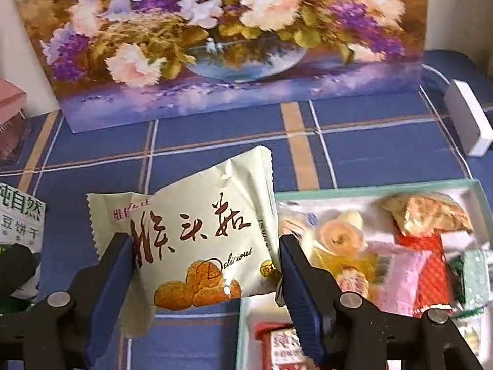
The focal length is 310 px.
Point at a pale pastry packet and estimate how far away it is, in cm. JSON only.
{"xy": [205, 235], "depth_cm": 10.5}
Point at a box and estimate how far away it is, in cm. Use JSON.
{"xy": [376, 219], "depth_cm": 30.1}
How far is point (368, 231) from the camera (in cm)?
29.5
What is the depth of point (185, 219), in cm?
10.9
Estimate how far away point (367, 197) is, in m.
0.307
